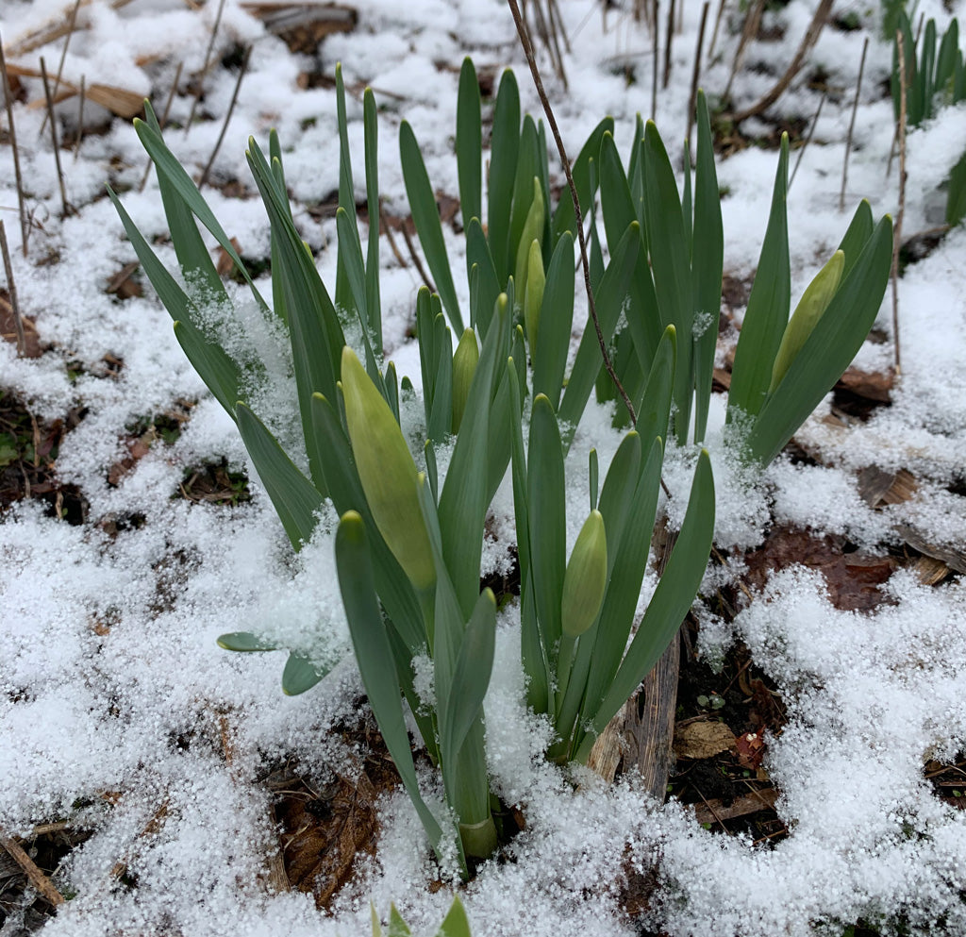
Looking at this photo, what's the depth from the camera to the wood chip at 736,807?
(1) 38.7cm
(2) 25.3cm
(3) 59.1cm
(1)
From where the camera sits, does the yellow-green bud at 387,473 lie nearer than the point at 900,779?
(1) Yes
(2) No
(1)
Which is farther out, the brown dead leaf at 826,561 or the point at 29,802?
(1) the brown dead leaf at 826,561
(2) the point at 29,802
(1)
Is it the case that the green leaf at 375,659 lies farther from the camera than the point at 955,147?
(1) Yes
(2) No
(2)
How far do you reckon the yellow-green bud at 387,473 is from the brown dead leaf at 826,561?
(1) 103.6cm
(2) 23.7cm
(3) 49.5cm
(2)
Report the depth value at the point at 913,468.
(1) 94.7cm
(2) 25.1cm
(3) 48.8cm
(3)
